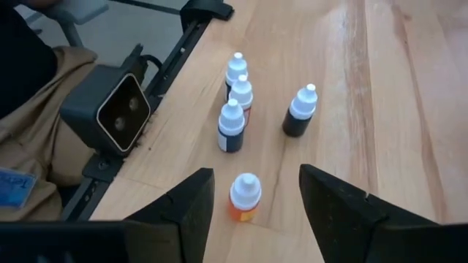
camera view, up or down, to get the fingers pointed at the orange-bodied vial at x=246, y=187 down
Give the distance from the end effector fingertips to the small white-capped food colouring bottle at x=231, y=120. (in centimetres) 5.4
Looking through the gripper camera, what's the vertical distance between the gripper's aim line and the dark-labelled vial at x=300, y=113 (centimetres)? up by 0.8
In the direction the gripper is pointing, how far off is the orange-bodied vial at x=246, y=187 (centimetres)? 0.9
